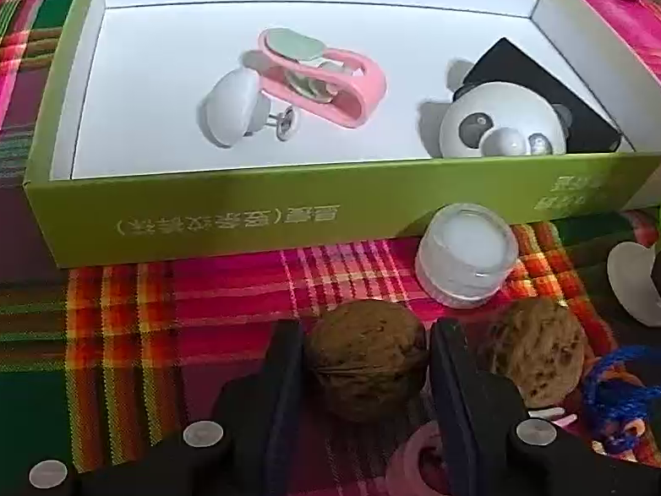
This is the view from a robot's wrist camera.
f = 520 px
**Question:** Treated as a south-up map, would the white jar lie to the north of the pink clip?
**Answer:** yes

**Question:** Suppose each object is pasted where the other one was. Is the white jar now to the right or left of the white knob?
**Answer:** left

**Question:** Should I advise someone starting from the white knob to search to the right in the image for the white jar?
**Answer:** yes

